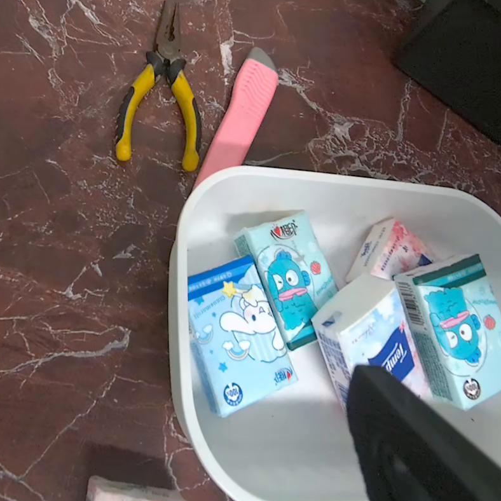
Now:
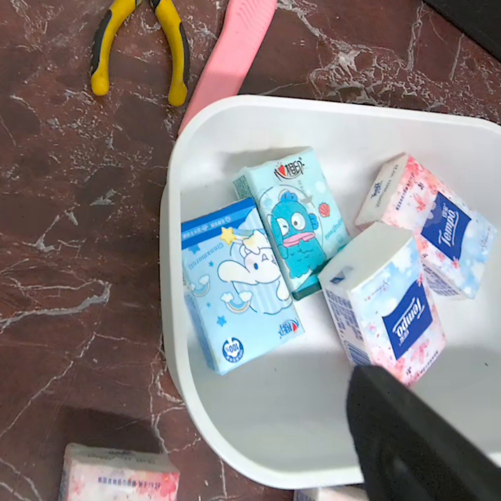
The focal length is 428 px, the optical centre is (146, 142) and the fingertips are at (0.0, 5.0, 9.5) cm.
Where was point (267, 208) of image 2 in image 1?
[264, 265]
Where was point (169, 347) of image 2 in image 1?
[176, 388]
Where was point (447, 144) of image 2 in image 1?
[427, 211]
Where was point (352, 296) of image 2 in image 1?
[340, 338]
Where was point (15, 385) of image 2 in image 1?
[45, 420]
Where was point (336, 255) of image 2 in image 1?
[326, 303]
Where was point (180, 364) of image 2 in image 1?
[186, 405]
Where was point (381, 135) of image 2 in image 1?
[367, 202]
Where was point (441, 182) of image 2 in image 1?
[424, 245]
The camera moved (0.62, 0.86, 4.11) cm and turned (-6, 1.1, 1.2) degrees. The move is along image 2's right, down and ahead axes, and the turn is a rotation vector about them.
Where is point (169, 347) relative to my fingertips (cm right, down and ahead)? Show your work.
In image 1: (176, 388)
Lens distortion: small, but non-square pixels can throw off triangulation
Estimated depth ≈ 18.8 cm
Right of the camera ≈ 1.0 cm
Down from the camera ≈ 8.4 cm
Offset = (right, down, depth) − fingertips = (1.0, 8.4, 18.8) − (0.0, 5.0, 9.5) = (1.0, 3.4, 9.3) cm
Between the fingers? no
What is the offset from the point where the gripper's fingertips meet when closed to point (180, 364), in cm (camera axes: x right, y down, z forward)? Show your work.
In image 1: (186, 405)
Lens distortion: small, but non-square pixels can throw off triangulation
Estimated depth ≈ 17.5 cm
Right of the camera ≈ 1.4 cm
Down from the camera ≈ 8.5 cm
Offset = (right, down, depth) − fingertips = (1.4, 8.5, 17.5) − (0.0, 5.0, 9.5) = (1.4, 3.5, 8.0) cm
Between the fingers? no
